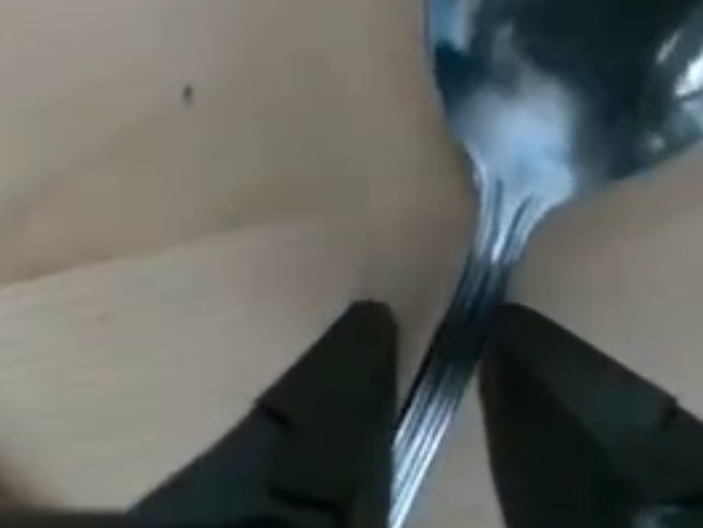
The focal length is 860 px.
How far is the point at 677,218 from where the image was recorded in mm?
104

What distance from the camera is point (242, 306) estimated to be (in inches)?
4.55

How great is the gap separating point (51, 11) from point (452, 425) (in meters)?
0.07

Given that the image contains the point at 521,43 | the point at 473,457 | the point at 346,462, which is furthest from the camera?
the point at 473,457

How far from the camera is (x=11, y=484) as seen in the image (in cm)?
12.7

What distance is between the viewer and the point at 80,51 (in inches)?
4.17

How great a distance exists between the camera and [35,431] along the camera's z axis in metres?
0.12

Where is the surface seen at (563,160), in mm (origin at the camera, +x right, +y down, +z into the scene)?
(24, -12, 97)

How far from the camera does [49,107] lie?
0.356ft

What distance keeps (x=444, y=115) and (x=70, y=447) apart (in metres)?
0.07

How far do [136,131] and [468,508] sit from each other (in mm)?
68

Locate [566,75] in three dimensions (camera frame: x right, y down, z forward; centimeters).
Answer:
(2.4, -2.1, 9.4)

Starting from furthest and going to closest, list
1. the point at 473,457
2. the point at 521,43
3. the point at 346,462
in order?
1. the point at 473,457
2. the point at 521,43
3. the point at 346,462

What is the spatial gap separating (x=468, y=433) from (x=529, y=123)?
4.4cm

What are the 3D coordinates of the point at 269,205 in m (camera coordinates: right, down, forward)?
(-0.011, -0.008, 0.111)

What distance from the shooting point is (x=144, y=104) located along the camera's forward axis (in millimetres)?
108

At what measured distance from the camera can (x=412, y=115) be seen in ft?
0.35

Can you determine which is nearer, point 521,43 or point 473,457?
point 521,43

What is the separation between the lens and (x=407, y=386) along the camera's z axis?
0.373 ft

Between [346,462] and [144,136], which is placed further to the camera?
[144,136]

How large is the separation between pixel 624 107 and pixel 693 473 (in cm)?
4.6
